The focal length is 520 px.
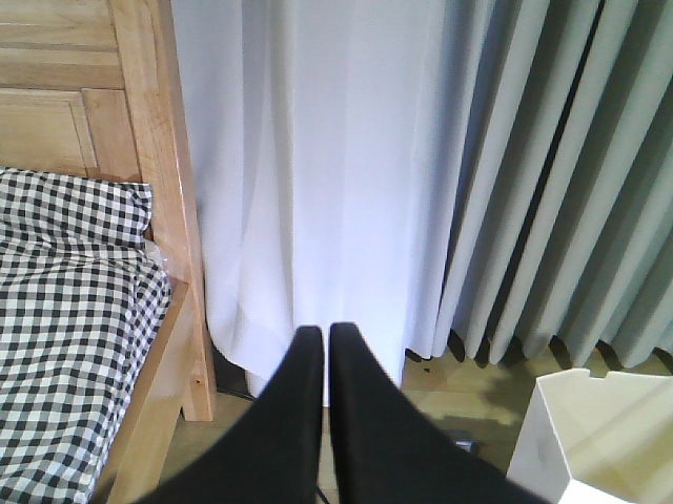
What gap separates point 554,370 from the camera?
52.93 inches

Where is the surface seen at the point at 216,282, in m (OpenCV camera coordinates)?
(-0.207, 0.102, 0.989)

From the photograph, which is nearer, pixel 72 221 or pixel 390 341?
pixel 72 221

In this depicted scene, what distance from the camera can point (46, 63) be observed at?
72.7 centimetres

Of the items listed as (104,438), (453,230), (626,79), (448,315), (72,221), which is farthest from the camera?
(448,315)

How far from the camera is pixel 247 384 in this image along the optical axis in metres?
1.213

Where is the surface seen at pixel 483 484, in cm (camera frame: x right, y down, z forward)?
(1.8, 3.0, 6.1)

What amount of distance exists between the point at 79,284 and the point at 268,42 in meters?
0.450

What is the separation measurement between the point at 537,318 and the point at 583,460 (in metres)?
0.489

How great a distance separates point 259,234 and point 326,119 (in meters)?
0.253

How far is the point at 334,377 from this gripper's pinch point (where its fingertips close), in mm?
23

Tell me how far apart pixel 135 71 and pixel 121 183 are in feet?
0.622

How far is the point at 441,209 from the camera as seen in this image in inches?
41.64

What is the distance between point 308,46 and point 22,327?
539 mm

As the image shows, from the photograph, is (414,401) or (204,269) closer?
(204,269)

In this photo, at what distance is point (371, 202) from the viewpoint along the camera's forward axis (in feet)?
3.045

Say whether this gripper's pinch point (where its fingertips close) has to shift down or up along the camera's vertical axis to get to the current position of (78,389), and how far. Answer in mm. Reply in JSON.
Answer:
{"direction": "down", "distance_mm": 151}

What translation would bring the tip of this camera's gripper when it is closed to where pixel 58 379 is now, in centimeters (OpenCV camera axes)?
(-30.4, 14.1, 47.7)

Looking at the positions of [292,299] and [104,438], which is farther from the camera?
[292,299]

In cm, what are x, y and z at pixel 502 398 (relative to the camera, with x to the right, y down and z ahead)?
(42.6, 40.8, 126.3)

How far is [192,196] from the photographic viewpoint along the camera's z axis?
882mm

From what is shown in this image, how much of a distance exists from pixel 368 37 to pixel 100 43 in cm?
38.4

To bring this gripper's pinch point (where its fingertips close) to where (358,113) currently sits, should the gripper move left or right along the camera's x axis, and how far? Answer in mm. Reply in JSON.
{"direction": "right", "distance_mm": 54}

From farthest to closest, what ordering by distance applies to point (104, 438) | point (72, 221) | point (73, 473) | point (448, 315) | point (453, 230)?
point (448, 315)
point (453, 230)
point (72, 221)
point (104, 438)
point (73, 473)

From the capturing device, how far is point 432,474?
6.4 centimetres

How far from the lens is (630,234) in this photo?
1099 mm

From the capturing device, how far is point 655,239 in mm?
1146
